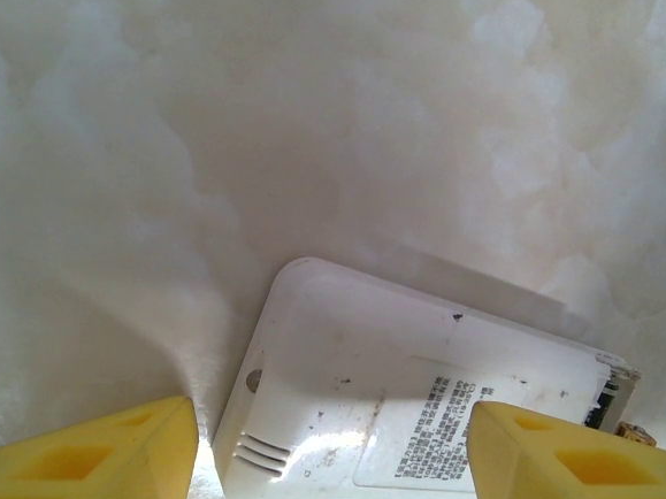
Q1. How far back from the lens is pixel (190, 124), in mm?
A1. 85 mm

Q2. Is it more than 200 mm from the camera to pixel (183, 99)? (yes/no)
A2. no

Q3. How far back from the lens is pixel (345, 342), in mm?
A3. 88 mm

Q4. What distance is there between pixel (345, 342) and pixel (190, 124), in mm?
A4. 51 mm

Q5. Which is further off, pixel (96, 300) or pixel (641, 342)?
A5. pixel (641, 342)

